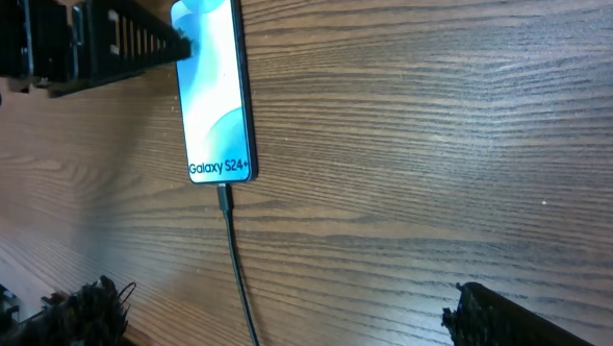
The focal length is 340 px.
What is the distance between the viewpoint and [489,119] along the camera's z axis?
179 millimetres

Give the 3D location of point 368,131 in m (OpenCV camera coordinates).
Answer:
(0.039, -0.026, 0.214)

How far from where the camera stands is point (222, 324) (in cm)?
30.4

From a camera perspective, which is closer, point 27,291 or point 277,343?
point 277,343

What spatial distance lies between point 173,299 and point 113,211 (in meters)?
0.131

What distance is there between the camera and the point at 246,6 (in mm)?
254

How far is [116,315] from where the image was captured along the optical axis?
86mm

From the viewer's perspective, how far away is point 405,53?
19.8 centimetres

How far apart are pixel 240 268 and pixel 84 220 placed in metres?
0.271

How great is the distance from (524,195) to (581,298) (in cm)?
5.5

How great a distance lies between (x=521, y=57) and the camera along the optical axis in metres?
0.169

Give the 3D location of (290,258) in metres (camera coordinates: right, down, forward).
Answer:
(-0.012, 0.065, 0.256)

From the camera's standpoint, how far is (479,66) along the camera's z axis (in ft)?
0.587

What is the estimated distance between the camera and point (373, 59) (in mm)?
208

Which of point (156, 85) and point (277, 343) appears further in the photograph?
point (156, 85)

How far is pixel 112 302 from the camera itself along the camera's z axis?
8.5 centimetres

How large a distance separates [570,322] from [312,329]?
157 millimetres

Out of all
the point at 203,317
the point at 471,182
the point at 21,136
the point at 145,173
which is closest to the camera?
the point at 471,182

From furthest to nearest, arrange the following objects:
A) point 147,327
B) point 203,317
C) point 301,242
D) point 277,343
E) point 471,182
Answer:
point 147,327
point 203,317
point 277,343
point 301,242
point 471,182

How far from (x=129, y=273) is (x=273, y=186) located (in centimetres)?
24.1

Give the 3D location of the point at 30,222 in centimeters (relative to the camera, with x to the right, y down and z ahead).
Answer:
(-44.4, 8.0, 52.4)

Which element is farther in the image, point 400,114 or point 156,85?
point 156,85

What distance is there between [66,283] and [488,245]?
1.807ft
